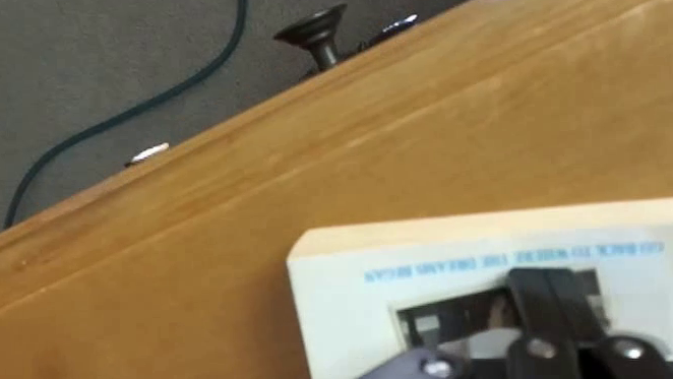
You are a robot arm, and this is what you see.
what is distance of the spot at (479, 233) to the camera 0.170 m
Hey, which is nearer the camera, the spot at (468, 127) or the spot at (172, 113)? the spot at (468, 127)
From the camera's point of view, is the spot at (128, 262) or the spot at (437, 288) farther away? the spot at (128, 262)
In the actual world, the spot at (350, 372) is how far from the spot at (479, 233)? 0.047 m
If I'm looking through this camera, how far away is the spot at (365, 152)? 0.185 m
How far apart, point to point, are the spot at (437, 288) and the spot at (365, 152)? 0.038 m
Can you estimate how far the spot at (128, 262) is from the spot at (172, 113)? 0.836 m
